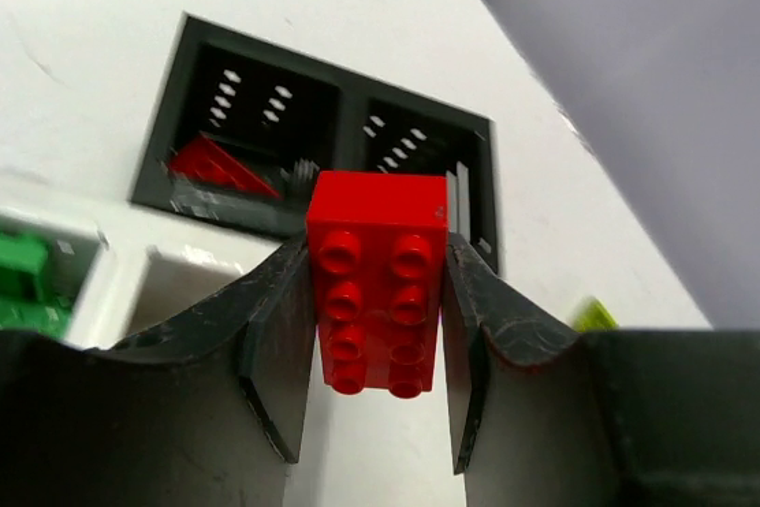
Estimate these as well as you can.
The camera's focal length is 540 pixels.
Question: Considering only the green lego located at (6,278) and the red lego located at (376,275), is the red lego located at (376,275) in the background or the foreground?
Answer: The foreground.

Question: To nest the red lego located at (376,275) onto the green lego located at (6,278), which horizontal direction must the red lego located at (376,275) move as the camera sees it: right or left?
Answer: Left.

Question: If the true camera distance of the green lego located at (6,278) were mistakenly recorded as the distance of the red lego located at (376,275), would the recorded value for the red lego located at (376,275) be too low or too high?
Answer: Too high.

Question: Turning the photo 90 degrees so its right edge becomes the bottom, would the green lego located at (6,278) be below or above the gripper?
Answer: Above.

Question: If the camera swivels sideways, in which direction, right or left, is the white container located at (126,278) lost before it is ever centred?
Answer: Right.

